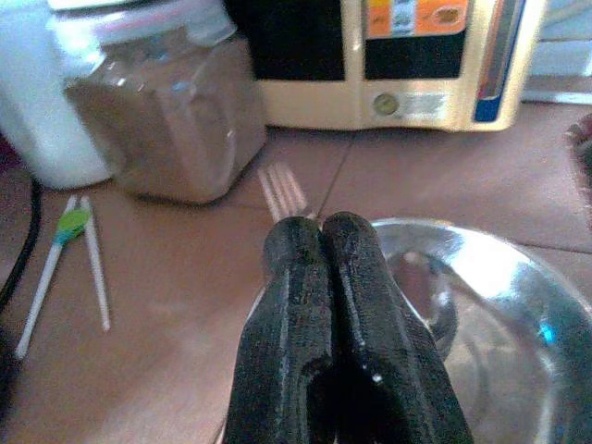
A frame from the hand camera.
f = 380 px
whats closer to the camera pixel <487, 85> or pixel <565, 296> pixel <565, 296>
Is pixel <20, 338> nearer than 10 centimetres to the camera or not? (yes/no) no
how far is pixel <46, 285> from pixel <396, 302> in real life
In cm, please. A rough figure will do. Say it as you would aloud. twenty-eight centimetres
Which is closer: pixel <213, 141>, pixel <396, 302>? pixel <396, 302>
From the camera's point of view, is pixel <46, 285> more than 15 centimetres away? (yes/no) yes
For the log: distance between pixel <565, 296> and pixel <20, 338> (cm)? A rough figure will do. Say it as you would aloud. thirty-one centimetres
